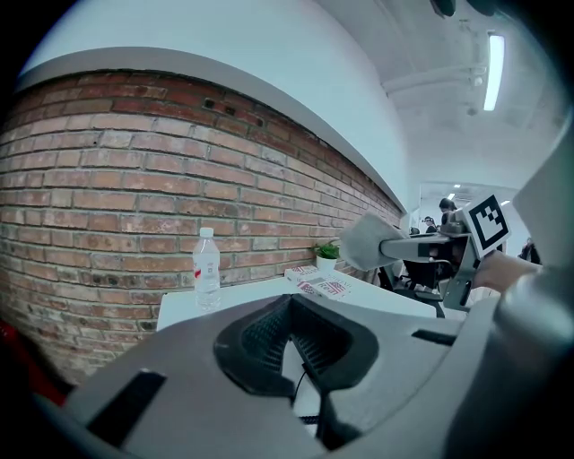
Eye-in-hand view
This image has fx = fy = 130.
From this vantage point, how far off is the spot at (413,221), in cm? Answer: 224.5
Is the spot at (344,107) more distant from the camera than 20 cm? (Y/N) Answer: Y.
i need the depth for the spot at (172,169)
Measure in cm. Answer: 30.3
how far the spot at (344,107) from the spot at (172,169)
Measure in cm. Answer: 77.3
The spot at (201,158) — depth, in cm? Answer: 34.7
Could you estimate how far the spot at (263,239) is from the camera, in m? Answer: 0.520
